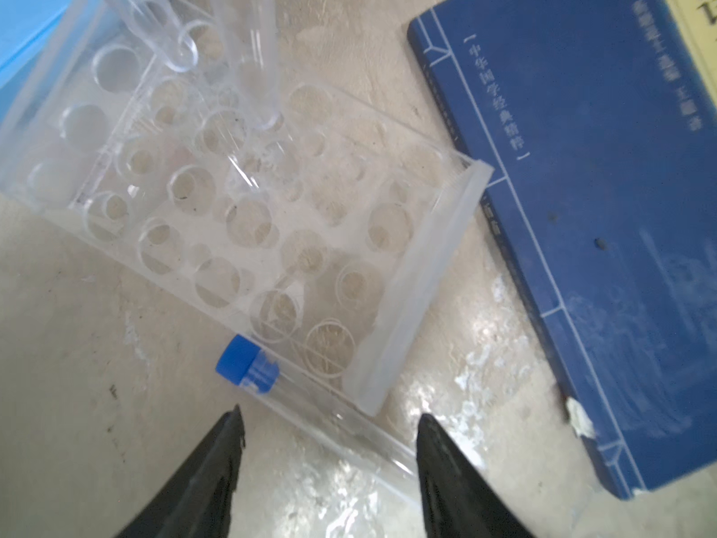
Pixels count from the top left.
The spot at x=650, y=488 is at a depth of 12.1cm.
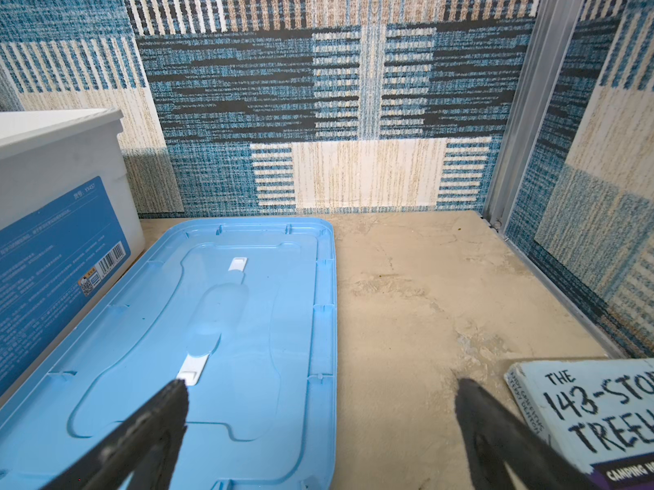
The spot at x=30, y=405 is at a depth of 21.2cm.
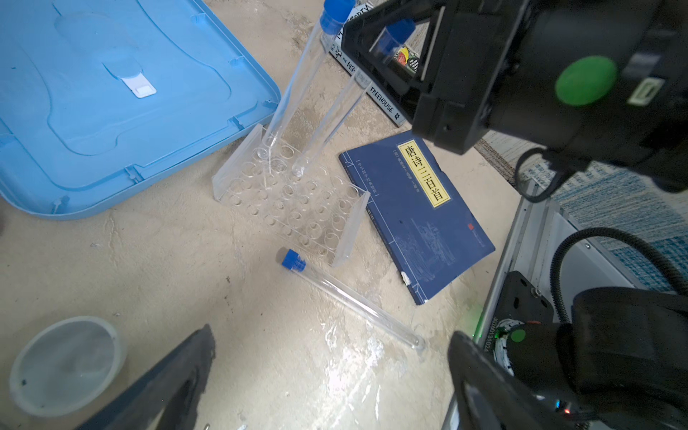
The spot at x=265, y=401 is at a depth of 18.5cm.
